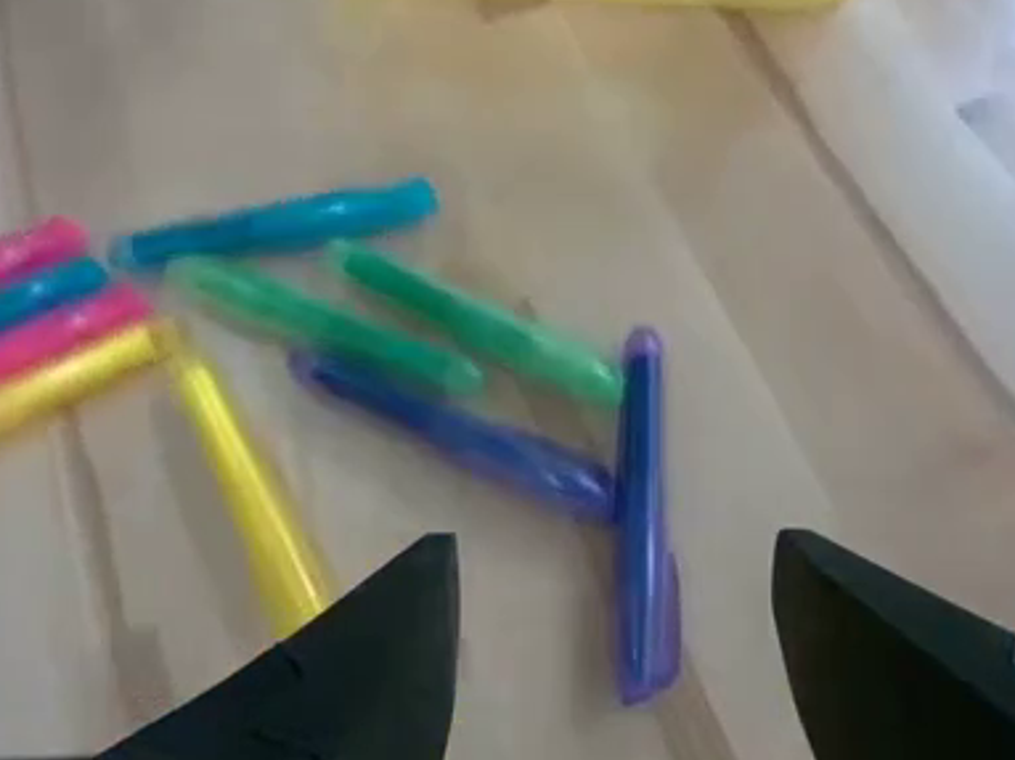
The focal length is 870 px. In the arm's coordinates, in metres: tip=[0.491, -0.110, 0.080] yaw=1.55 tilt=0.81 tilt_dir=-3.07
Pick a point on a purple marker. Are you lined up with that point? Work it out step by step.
Purple marker: pixel (647, 581)
Where the gripper would land, going straight down: (637, 681)
Offset right in the image ≈ 0.003 m
Offset up in the image ≈ 0.021 m
Image right, in the arm's axes = (cos(yaw), sin(yaw)) = (cos(1.55), sin(1.55)) = (0.021, 1.000)
Image up, in the arm's axes = (-sin(yaw), cos(yaw)) = (-1.000, 0.021)
Move = offset right * image right + offset up * image up = 0.003 * (0.021, 1.000) + 0.021 * (-1.000, 0.021) = (-0.021, 0.003) m
New position = tip + move = (0.491, -0.110) + (-0.021, 0.003) = (0.470, -0.107) m
Length of the move = sqrt((-0.021)^2 + 0.003^2) = 0.021 m
Lined up (within 0.02 m)? 0.021 >= 0.02, so no
